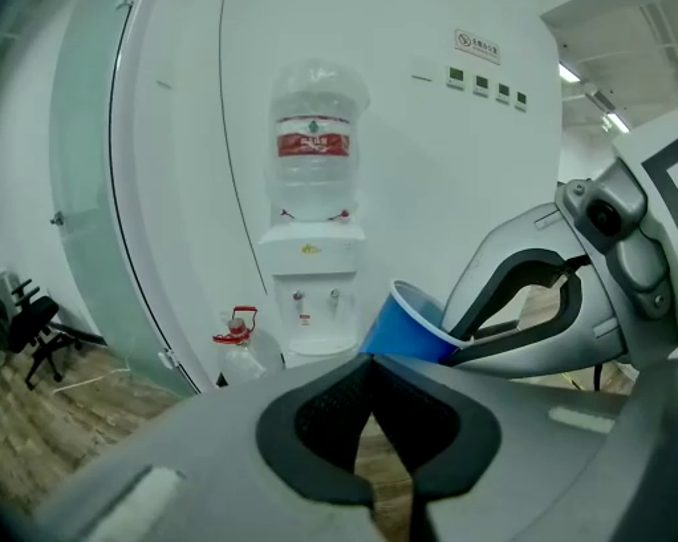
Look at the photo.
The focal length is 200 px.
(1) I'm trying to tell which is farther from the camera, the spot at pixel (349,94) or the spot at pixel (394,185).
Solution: the spot at pixel (394,185)
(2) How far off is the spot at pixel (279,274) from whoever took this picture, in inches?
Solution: 22.0 inches
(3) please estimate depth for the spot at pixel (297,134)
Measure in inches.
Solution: 17.0 inches
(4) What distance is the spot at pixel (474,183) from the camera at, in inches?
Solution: 28.1 inches
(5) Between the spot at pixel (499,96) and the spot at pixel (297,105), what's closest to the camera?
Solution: the spot at pixel (297,105)
